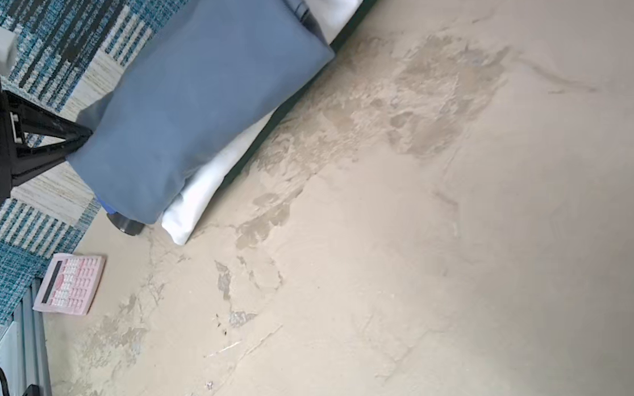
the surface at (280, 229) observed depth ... 12.0 inches.
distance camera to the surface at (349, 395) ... 8.6 inches.
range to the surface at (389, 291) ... 9.2 inches.
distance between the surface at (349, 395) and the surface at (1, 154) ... 12.0 inches.
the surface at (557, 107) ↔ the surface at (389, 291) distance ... 4.9 inches.
